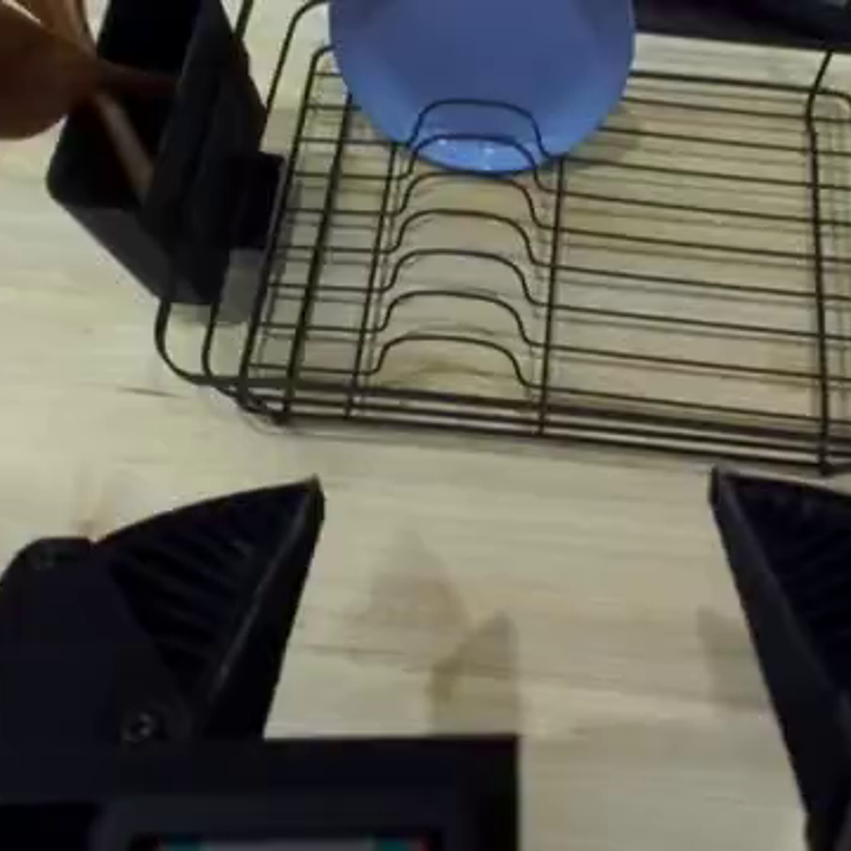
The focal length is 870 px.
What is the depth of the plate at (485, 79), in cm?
52.5
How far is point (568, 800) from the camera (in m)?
0.432
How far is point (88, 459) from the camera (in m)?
0.492
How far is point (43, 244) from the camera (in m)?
0.543
